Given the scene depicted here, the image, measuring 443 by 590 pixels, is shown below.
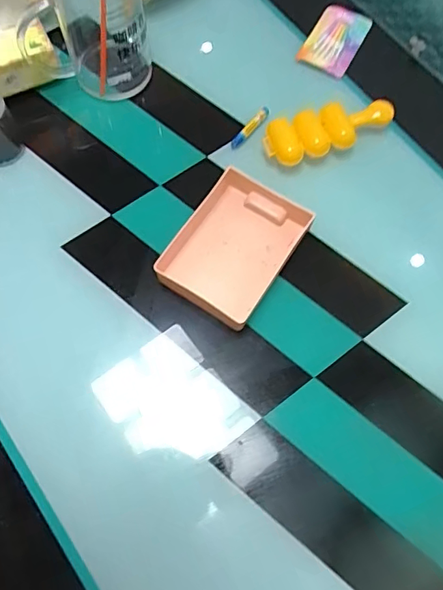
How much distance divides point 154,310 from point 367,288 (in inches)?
11.25

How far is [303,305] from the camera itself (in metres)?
0.55

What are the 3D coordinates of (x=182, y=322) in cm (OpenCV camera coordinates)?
(-4.3, 3.1, 53.6)

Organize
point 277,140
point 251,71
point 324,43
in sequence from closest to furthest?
point 277,140, point 324,43, point 251,71

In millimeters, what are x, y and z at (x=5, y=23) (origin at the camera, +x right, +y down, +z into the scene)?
(-262, -329, 586)

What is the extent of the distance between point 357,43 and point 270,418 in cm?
52.3

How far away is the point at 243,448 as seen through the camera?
49.6 centimetres

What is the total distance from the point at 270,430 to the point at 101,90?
1.594 feet

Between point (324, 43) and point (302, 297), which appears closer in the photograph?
point (302, 297)

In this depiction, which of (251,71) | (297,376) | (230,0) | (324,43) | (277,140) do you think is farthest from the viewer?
(251,71)

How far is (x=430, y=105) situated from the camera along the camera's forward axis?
3.004ft

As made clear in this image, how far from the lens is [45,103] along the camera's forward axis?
2.141 ft

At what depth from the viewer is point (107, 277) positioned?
552mm

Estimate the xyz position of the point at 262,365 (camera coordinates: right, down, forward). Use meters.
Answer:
(0.044, 0.076, 0.515)

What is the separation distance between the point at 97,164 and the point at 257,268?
37.8cm

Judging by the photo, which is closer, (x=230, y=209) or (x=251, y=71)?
(x=230, y=209)

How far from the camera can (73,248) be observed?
0.57m

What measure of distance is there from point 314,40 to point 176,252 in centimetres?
37.7

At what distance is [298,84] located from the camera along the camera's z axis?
3.087 ft

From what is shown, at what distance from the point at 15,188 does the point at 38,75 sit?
0.482 ft

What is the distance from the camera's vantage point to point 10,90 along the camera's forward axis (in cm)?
61.5

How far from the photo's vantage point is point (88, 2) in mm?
704

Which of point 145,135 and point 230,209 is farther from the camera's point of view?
point 145,135
